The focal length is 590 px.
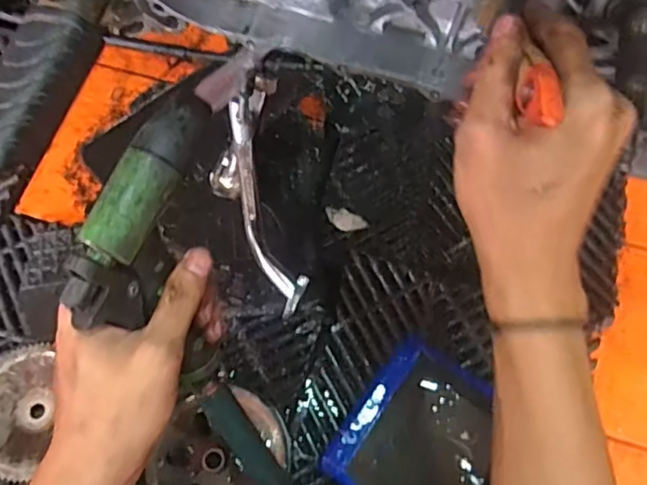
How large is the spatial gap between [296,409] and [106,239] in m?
0.319

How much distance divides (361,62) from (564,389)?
0.253 metres

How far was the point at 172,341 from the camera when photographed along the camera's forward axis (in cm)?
29.4

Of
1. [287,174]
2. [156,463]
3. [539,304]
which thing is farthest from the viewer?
[287,174]

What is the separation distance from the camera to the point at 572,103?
0.259m

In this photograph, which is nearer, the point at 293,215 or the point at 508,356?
the point at 508,356

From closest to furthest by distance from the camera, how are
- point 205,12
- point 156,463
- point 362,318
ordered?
point 205,12, point 156,463, point 362,318

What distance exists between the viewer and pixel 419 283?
575mm

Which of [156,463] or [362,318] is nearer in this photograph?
[156,463]

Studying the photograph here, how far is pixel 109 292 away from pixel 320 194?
35.8cm

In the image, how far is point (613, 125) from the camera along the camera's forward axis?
0.876 feet

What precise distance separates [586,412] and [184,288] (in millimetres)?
203

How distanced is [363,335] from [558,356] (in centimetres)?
31.0

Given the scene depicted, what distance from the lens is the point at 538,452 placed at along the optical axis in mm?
261

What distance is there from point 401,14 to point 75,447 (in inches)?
13.04

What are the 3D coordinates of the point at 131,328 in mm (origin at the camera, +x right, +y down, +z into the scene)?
(-99, 44, 302)

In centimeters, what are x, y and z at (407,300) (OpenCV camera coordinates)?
(8.1, 5.6, 56.8)

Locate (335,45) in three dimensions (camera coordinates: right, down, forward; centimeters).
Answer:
(0.8, -13.9, 41.4)

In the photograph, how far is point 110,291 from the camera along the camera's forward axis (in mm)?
290

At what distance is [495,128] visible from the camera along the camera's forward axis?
0.280 m

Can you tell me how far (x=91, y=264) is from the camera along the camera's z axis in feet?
0.917

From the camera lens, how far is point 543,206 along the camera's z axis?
0.883ft

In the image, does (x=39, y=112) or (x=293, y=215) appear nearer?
(x=39, y=112)
